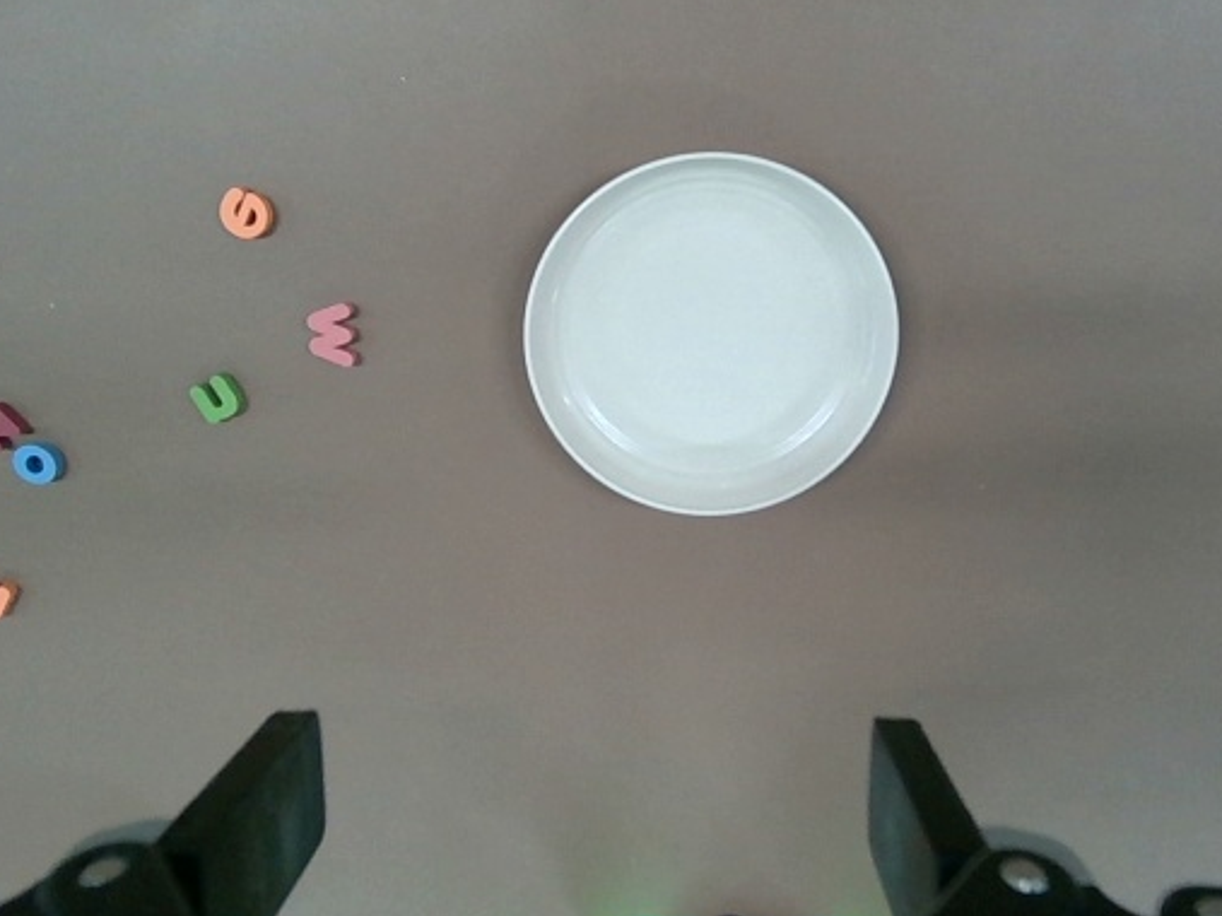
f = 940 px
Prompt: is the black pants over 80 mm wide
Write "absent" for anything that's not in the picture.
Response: absent

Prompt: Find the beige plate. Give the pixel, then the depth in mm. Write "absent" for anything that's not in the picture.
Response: column 712, row 333, 515 mm

